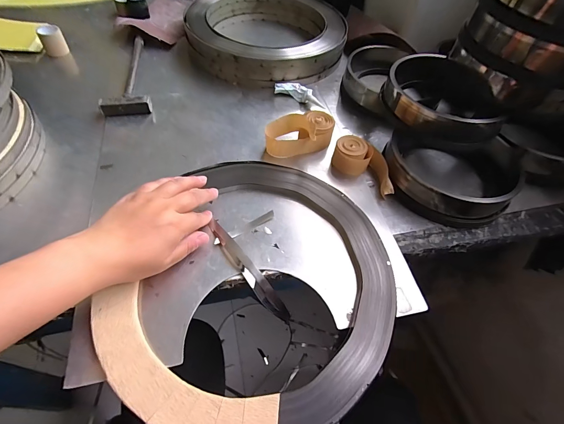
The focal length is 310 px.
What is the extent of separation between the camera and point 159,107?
0.51 meters

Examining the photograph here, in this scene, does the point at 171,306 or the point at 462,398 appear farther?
the point at 462,398

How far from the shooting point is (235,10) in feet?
2.26

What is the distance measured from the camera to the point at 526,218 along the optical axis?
43.3cm

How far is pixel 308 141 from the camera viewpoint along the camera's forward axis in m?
0.46

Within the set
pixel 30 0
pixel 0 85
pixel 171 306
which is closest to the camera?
pixel 171 306

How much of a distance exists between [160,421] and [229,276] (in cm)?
14.1

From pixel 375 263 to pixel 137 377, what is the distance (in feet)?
0.87

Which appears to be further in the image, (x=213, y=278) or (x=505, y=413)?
(x=505, y=413)

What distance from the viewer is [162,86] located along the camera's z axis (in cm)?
53.6

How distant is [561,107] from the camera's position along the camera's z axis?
1.331ft

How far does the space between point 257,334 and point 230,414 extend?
805 millimetres

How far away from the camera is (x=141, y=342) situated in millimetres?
285

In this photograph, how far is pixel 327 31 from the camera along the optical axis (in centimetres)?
60.2

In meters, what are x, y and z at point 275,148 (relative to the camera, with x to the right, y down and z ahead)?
(-0.009, -0.094, 0.452)

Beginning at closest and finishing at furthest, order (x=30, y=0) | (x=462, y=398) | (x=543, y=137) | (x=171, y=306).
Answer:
(x=171, y=306) → (x=543, y=137) → (x=30, y=0) → (x=462, y=398)

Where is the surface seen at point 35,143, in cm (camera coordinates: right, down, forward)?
(-33.3, -9.2, 41.4)

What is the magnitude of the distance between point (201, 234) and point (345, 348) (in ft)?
0.63

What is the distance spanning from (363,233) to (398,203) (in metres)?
0.09

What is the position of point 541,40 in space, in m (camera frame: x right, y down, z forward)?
(0.317, -0.210, 0.374)

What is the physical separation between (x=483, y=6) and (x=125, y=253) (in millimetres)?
526

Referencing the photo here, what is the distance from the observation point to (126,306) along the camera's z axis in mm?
303
